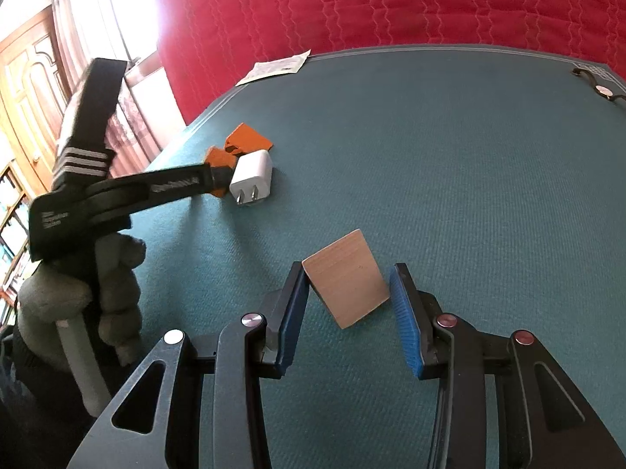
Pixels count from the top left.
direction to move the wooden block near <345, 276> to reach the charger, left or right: left
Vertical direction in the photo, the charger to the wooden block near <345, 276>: down.
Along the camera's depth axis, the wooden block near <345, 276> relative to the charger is closer.
